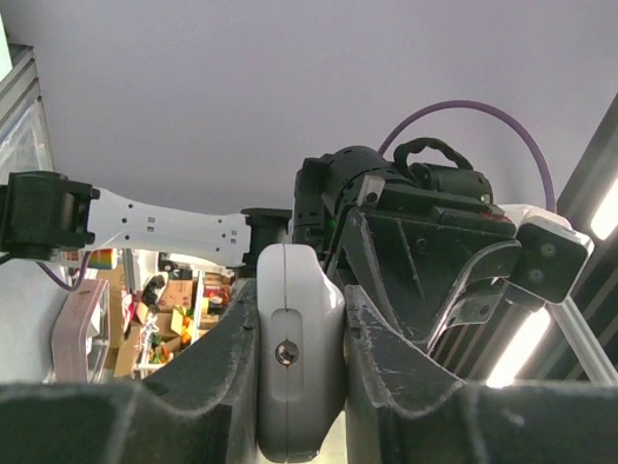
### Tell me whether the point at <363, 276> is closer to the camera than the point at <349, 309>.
no

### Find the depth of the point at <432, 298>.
around 23.6 centimeters

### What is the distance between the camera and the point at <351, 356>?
around 9.6 centimeters

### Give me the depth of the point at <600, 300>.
around 228.7 centimeters

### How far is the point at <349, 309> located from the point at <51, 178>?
around 47.3 centimeters

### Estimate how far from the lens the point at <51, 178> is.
around 50.1 centimeters

